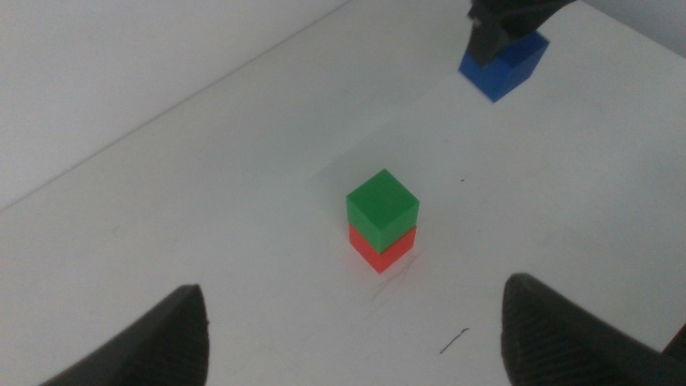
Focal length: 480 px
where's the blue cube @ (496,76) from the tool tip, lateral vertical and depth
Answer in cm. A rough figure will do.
About 13 cm right, 1 cm up and 33 cm forward.
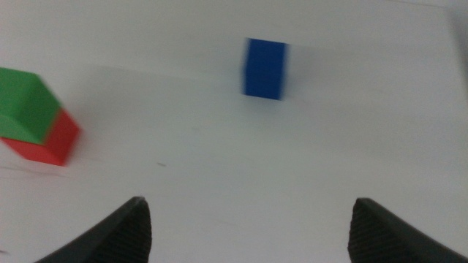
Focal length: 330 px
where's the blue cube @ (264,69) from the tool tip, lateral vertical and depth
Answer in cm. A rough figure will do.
About 3 cm right, 1 cm up and 29 cm forward.
